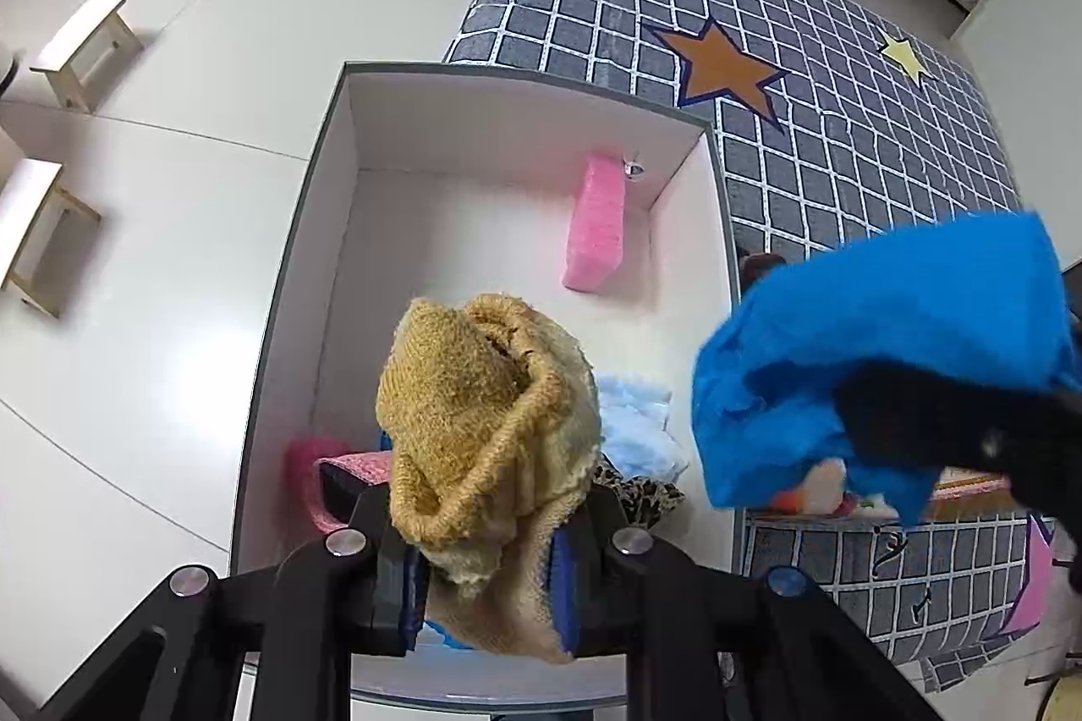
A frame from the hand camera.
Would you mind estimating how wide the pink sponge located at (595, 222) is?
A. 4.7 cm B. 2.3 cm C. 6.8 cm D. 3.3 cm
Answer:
D
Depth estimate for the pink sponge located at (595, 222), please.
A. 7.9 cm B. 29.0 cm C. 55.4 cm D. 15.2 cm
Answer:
B
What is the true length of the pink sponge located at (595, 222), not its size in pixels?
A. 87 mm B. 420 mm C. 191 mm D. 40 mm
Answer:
A
